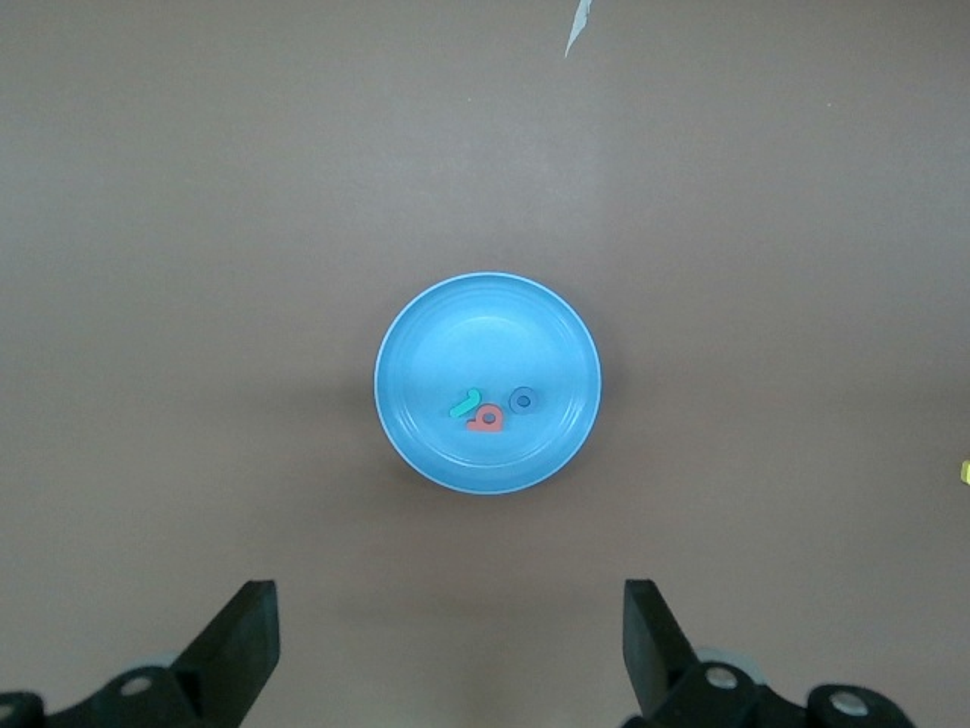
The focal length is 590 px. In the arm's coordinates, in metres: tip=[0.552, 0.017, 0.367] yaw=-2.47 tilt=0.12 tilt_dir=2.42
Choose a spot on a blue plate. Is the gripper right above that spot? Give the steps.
Blue plate: at (487, 372)
Where the gripper would land: (468, 355)
Gap right in the image ≈ 0.015 m
Gap up in the image ≈ -0.016 m
Image right, in the arm's axes = (cos(yaw), sin(yaw)) = (cos(-2.47), sin(-2.47)) = (-0.783, -0.622)
Image up, in the arm's axes = (-sin(yaw), cos(yaw)) = (0.622, -0.783)
Move = gap right * image right + gap up * image up = 0.015 * (-0.783, -0.622) + (-0.016) * (0.622, -0.783) = (-0.022, 0.003) m
New position = tip + move = (0.552, 0.017) + (-0.022, 0.003) = (0.530, 0.020) m
Length of the move = sqrt((-0.022)^2 + 0.003^2) = 0.022 m
Lined up (within 0.02 m)? 0.022 >= 0.02, so no
